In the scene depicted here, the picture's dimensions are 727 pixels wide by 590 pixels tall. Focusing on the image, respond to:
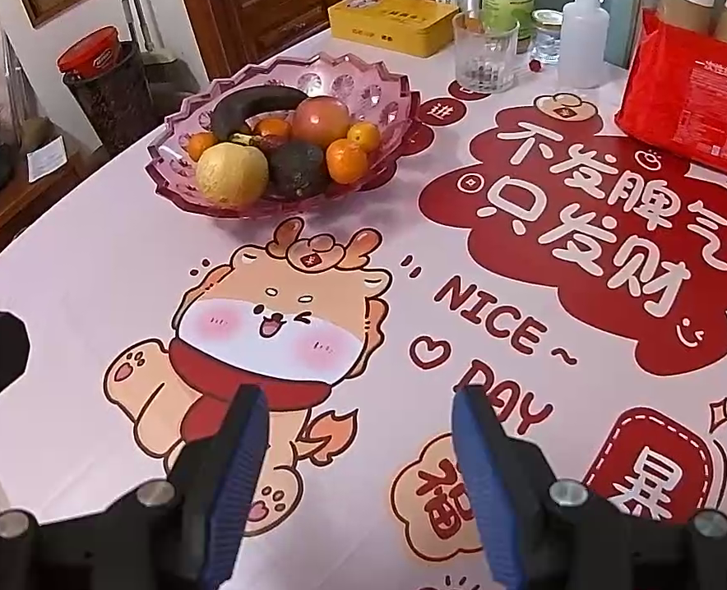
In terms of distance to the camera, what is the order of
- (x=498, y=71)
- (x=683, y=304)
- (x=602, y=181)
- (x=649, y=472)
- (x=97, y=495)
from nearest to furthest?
(x=649, y=472) < (x=97, y=495) < (x=683, y=304) < (x=602, y=181) < (x=498, y=71)

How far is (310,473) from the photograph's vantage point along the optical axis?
0.33 metres

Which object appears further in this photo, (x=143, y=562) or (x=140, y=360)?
(x=140, y=360)

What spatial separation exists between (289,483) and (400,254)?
21.5 cm

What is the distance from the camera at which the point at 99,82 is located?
121.9 centimetres

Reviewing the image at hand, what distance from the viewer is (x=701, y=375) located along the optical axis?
331 mm

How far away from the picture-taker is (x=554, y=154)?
49.7 cm

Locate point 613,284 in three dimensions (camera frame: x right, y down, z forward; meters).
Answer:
(0.212, -0.007, 0.392)

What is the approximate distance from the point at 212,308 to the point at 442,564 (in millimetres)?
277

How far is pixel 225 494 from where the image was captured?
0.290 feet

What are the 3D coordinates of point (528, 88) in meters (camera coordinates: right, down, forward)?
(0.211, -0.260, 0.576)

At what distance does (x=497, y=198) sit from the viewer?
46.4 centimetres

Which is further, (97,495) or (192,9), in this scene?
(192,9)

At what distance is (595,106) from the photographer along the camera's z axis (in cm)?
54.4

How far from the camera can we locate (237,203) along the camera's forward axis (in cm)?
43.4

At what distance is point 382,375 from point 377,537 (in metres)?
0.12

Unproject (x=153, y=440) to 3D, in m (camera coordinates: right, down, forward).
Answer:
(-0.161, 0.114, 0.353)

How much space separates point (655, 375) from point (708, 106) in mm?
297

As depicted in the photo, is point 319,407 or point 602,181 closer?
point 319,407

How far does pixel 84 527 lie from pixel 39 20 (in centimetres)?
174.8

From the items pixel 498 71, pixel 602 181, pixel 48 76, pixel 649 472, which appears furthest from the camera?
pixel 48 76

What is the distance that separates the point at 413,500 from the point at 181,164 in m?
0.38

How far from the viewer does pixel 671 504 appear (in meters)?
0.28
